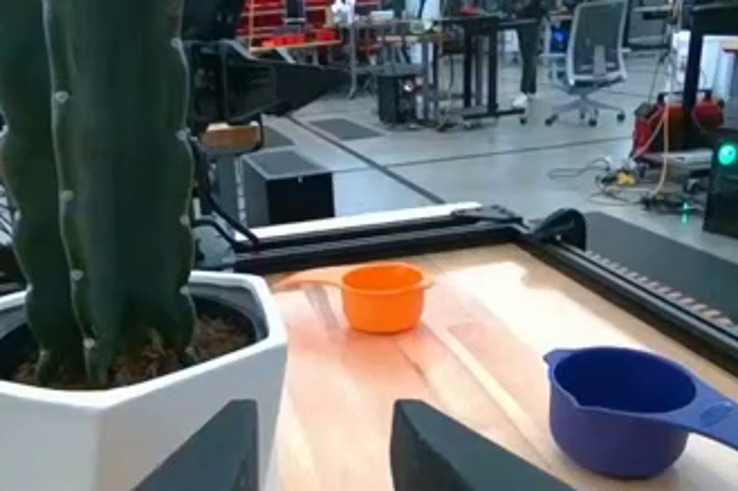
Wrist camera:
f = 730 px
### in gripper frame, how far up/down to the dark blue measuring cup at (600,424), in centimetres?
down by 13.1

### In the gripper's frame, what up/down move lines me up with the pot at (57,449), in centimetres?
down by 6.9

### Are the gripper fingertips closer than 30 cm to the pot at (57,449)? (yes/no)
yes

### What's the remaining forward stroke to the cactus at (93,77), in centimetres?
14.2

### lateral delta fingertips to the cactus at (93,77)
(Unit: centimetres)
left by 6.5

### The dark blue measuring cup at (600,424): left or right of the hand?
right

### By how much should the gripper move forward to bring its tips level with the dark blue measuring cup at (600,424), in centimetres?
23.6

